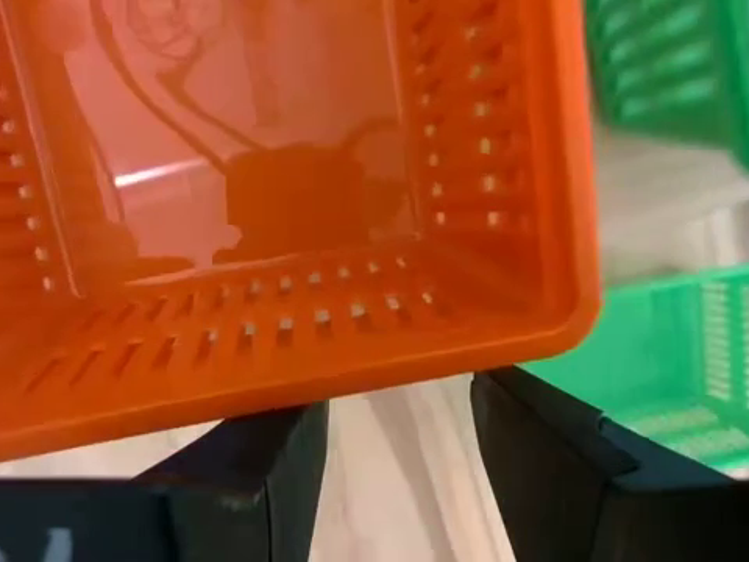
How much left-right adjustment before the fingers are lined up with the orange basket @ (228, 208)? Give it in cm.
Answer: left 4.6
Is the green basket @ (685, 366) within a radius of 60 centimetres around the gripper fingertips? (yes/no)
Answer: Yes.
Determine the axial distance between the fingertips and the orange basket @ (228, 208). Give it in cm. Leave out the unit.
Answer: 4.2
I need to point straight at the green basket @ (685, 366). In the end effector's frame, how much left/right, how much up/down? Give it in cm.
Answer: right 20.6, then down 11.1
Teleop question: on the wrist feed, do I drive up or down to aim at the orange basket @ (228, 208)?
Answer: up
